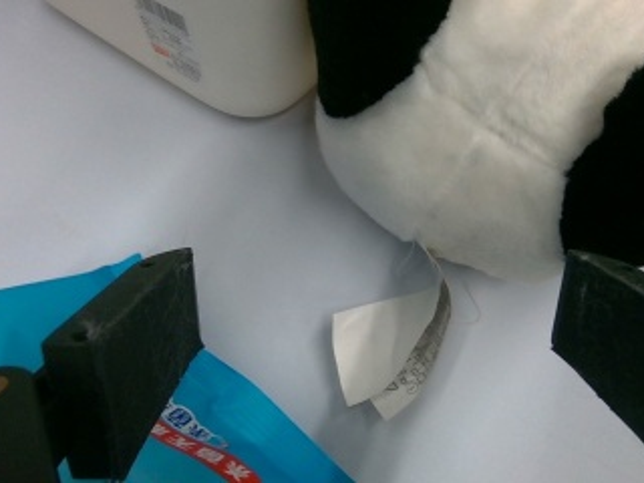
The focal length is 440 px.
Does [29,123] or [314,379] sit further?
[29,123]

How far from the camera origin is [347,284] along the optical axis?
0.188 m

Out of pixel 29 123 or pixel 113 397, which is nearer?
pixel 113 397

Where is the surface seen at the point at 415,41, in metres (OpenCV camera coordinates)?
(0.026, -0.056, 0.121)

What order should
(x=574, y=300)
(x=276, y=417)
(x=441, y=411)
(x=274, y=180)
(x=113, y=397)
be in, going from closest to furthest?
1. (x=113, y=397)
2. (x=574, y=300)
3. (x=276, y=417)
4. (x=441, y=411)
5. (x=274, y=180)

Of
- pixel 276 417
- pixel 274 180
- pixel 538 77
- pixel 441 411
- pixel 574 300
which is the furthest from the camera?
pixel 274 180

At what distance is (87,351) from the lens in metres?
0.062

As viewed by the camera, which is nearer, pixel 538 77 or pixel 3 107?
pixel 538 77

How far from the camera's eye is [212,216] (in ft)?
0.642

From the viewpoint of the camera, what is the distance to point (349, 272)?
19.0 centimetres

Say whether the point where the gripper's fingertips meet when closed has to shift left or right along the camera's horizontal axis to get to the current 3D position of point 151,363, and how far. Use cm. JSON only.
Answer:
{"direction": "left", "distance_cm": 4.4}

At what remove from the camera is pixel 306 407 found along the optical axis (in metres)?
0.168

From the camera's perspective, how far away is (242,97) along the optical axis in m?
0.189

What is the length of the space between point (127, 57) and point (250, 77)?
3.64 inches

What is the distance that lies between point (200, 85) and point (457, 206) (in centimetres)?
12.3

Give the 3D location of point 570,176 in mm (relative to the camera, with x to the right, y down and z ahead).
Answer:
(70, -18, 119)

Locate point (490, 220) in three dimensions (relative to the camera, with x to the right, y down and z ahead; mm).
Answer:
(53, -7, 136)

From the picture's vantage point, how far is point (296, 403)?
0.168 m

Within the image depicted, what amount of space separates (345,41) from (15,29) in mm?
201

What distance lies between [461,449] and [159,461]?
0.118 meters

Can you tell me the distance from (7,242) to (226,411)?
125 mm

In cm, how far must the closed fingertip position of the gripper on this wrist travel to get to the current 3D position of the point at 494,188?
4.7

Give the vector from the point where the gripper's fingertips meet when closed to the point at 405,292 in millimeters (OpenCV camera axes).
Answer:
(22, 15, 75)

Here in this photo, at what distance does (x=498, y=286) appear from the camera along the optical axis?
0.192 meters

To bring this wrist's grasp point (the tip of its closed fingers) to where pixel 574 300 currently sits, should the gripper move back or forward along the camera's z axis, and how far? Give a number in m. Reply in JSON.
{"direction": "back", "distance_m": 0.024}

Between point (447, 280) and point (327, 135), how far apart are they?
0.084 metres

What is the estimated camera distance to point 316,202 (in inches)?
7.95
